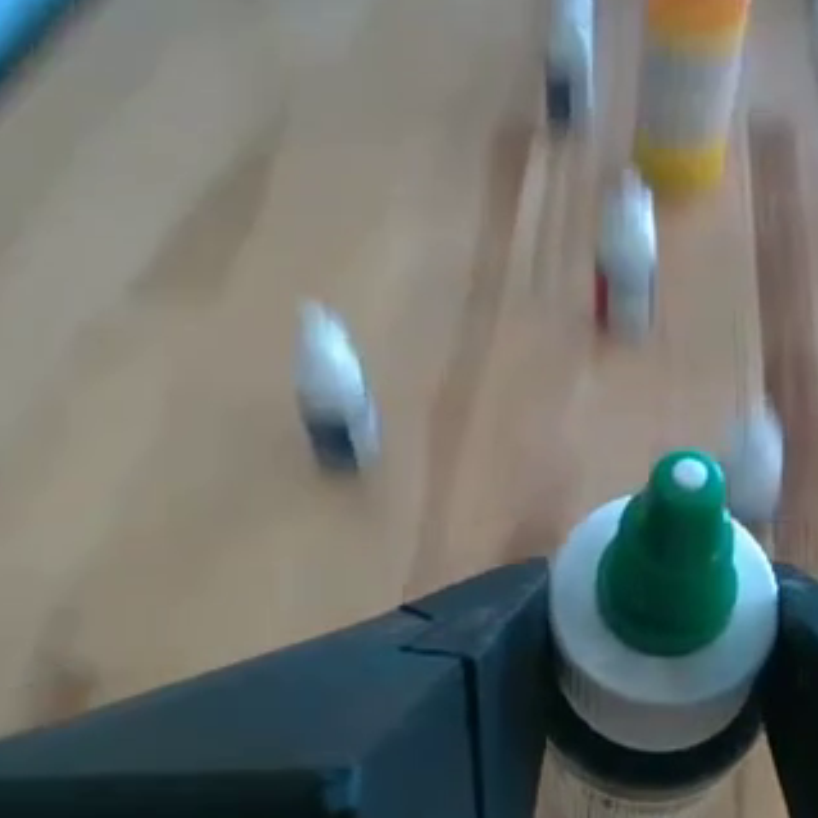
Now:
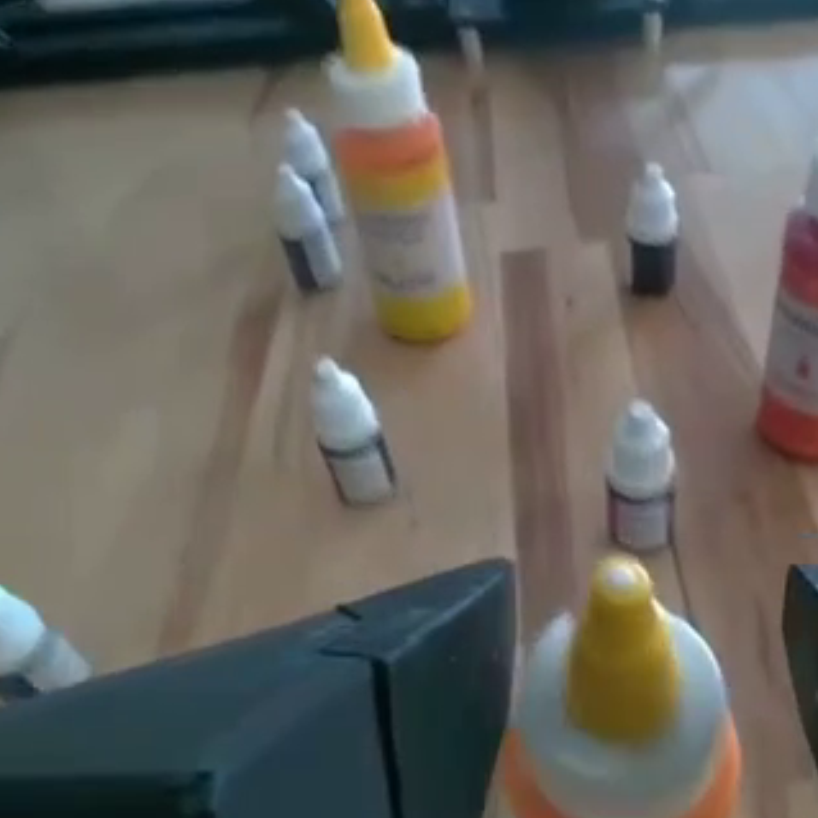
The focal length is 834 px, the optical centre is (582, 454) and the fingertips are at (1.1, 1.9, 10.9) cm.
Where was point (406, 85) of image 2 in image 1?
out of view
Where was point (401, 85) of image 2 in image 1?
out of view
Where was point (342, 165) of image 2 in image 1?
[636, 14]
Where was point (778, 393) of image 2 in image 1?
out of view
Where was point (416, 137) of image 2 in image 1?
out of view
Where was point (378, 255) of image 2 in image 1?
[654, 104]
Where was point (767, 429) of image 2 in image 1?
out of view
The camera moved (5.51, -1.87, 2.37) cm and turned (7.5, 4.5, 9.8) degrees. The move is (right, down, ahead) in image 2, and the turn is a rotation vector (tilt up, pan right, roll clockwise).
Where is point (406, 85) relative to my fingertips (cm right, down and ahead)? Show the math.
In image 1: out of view, so can't triangulate
Estimated depth ≈ 25.2 cm
Right of the camera = (x - centre x) · depth / focal length = (406 - 582) · 25.2 / 834 = -5.3 cm
Down from the camera = (y - centre y) · depth / focal length = (85 - 454) · 25.2 / 834 = -11.1 cm
From the fingertips = (right, down, depth) - fingertips = (-5.3, -11.1, 25.2) - (1.1, 1.9, 10.9) = (-6.4, -13.0, 14.3) cm
Between the fingers? no
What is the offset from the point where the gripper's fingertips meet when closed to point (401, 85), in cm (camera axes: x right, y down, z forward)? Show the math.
In image 1: out of view, so can't triangulate
Estimated depth ≈ 25.1 cm
Right of the camera = (x - centre x) · depth / focal length = (401 - 582) · 25.1 / 834 = -5.4 cm
Down from the camera = (y - centre y) · depth / focal length = (85 - 454) · 25.1 / 834 = -11.1 cm
From the fingertips = (right, down, depth) - fingertips = (-5.4, -11.1, 25.1) - (1.1, 1.9, 10.9) = (-6.5, -13.0, 14.2) cm
Between the fingers? no
